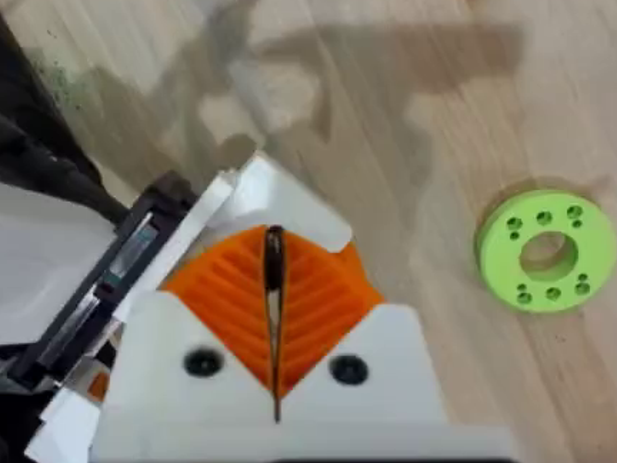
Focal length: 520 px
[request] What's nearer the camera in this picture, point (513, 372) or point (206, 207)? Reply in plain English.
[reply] Point (206, 207) is closest.
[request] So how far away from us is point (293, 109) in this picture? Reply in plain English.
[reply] 14.6 inches from the camera.
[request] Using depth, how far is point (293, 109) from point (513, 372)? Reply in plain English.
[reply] roughly 10.6 inches
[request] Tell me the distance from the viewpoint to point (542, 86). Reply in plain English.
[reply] About 14.1 inches from the camera.
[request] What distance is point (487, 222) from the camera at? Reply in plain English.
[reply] I'd estimate 15.1 inches.
